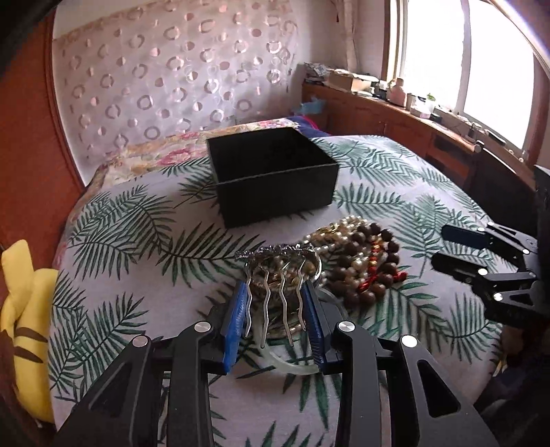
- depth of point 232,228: 22.0 cm.
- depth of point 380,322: 14.7 cm.
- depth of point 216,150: 26.6 cm.
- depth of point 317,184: 21.5 cm.
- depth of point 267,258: 18.4 cm.
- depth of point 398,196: 26.5 cm.
